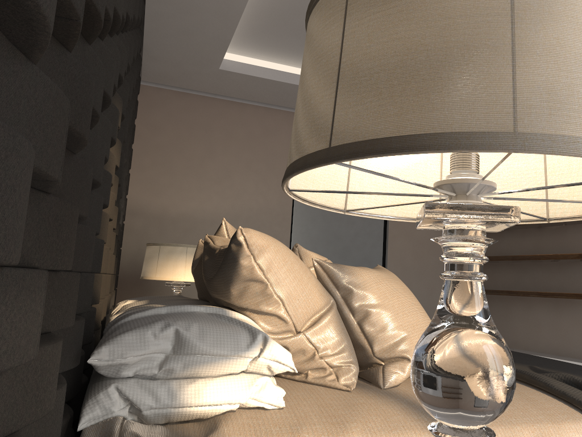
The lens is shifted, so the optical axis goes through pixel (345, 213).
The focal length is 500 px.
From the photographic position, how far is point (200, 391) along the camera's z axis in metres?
1.12

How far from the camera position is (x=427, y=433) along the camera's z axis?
3.95 ft

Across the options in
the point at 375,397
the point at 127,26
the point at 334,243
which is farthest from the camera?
the point at 334,243

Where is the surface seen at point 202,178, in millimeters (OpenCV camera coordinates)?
(-1245, -304, 4326)

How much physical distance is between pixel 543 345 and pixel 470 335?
4453 millimetres

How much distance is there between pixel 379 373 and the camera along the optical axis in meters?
1.47

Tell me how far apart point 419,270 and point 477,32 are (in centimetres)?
469

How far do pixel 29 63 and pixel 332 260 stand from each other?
4314 mm

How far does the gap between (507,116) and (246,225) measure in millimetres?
4136

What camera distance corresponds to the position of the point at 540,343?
15.1 feet

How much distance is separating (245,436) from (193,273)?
1.16 metres

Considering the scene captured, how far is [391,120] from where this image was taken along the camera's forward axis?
449mm

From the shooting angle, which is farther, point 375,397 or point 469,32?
point 375,397

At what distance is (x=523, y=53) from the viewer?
43 cm

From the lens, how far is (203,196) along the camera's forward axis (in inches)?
170

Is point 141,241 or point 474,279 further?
point 141,241

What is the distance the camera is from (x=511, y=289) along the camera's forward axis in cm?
493

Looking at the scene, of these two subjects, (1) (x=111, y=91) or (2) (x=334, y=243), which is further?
(2) (x=334, y=243)

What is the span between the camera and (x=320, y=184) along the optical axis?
76 centimetres

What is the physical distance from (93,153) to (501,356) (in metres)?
0.92

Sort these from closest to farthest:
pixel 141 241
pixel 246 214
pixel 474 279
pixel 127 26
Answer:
pixel 474 279
pixel 127 26
pixel 141 241
pixel 246 214

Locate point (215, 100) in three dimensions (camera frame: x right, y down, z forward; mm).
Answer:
(-1163, -1005, 4449)

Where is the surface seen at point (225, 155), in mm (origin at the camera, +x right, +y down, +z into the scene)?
(-1067, -517, 4426)
